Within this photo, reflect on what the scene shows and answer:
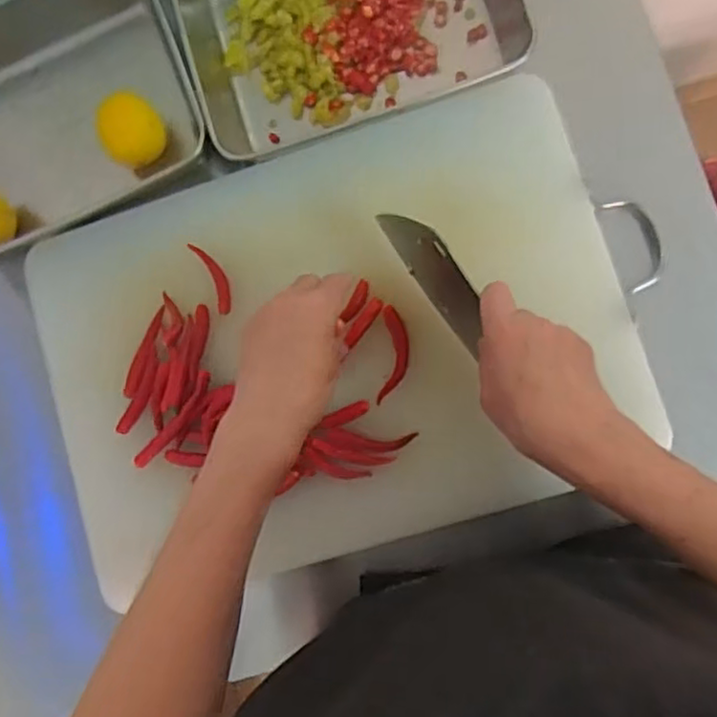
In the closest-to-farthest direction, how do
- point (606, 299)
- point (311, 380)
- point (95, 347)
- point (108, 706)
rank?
1. point (108, 706)
2. point (311, 380)
3. point (606, 299)
4. point (95, 347)

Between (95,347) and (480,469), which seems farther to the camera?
(95,347)

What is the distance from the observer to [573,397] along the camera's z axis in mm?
382

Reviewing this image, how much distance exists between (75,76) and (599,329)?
498mm

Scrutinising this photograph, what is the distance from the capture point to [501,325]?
1.349ft

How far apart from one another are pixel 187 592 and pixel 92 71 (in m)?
0.475

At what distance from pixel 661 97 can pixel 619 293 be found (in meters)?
0.152

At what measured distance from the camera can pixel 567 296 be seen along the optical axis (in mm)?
507

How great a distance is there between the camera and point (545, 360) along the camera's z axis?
396mm

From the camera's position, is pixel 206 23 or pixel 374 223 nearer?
pixel 374 223

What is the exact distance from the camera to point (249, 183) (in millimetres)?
542

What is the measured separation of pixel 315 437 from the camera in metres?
0.510

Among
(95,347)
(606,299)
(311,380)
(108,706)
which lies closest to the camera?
(108,706)

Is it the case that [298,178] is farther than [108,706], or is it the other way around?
[298,178]

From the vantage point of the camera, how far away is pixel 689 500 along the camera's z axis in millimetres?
341

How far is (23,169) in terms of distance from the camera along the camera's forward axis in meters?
0.604

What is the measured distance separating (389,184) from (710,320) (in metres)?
0.262

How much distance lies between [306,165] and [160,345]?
18.3 centimetres

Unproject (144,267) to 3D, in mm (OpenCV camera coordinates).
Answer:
(-178, -76, 558)

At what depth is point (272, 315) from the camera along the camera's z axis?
41.7 cm

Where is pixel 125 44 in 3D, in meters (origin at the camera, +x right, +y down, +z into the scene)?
(-0.209, -0.282, 0.603)

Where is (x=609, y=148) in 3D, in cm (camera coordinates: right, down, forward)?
(19.3, -16.2, 51.7)

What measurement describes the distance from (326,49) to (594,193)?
24.2 centimetres
